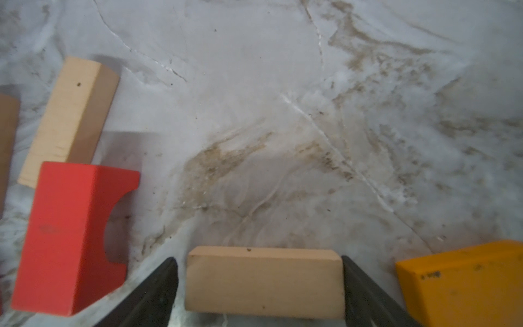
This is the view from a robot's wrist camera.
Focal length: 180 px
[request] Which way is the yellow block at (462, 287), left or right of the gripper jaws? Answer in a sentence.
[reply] For alignment with the yellow block at (462, 287), the direction of travel is right.
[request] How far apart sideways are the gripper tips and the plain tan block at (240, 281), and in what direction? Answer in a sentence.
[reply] I need to move sideways to line up with the plain tan block at (240, 281), and the move is 7 mm left.
